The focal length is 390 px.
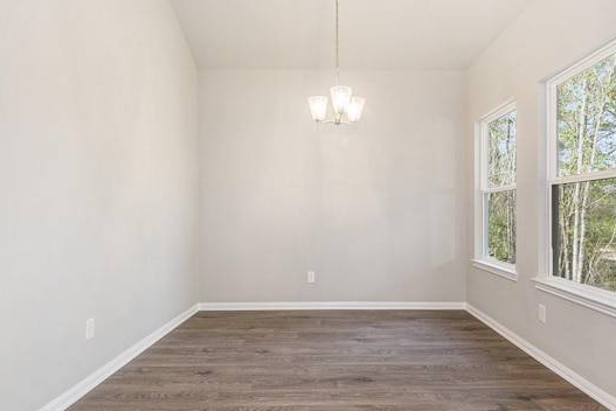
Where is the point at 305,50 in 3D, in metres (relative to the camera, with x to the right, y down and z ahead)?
(-0.02, -1.66, 4.17)

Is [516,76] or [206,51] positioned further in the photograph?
[206,51]

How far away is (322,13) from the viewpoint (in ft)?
12.4

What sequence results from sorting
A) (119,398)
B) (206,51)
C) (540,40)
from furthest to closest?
(206,51), (540,40), (119,398)

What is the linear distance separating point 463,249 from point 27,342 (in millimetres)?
3927

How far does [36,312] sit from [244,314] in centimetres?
238

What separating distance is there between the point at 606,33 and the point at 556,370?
7.08 ft

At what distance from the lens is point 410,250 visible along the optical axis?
4372 mm

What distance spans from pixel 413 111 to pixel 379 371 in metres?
2.90

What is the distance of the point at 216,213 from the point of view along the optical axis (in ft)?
14.8

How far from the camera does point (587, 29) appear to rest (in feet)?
7.51

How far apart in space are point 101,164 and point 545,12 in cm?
332

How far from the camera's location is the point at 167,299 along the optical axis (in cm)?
372

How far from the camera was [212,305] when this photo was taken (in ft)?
14.7

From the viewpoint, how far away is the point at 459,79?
4.35 m

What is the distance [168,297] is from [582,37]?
151 inches

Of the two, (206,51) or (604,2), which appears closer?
(604,2)

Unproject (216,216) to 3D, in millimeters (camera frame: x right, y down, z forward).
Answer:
(-1033, 127, 4504)

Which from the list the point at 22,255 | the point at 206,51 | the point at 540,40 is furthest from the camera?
the point at 206,51

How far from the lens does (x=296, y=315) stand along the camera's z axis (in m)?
4.16

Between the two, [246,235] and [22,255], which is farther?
[246,235]

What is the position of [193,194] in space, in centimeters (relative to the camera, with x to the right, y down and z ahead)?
(-126, -12, 437)

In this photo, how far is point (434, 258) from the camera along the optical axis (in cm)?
436
